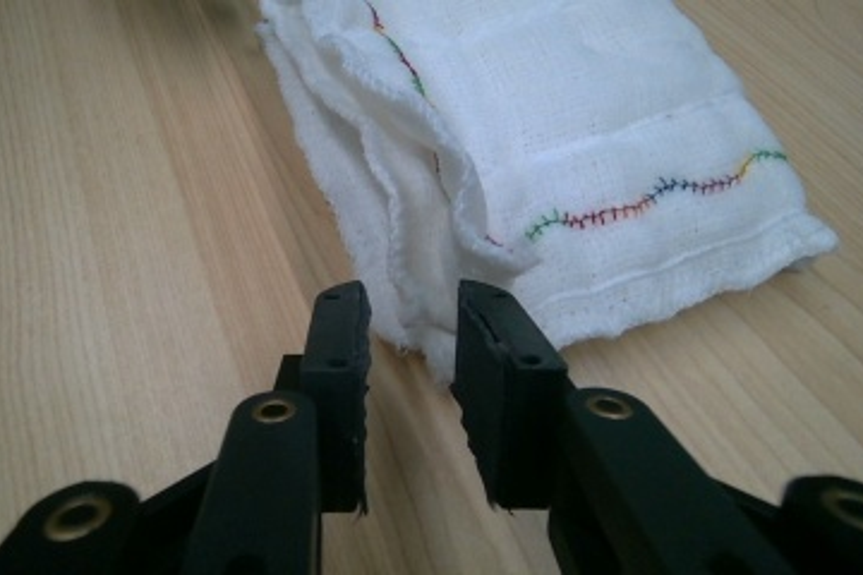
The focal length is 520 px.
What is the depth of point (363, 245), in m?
0.128
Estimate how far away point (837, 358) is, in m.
0.139
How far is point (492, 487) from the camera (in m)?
0.076
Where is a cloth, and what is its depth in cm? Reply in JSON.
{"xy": [540, 144], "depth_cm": 13.9}
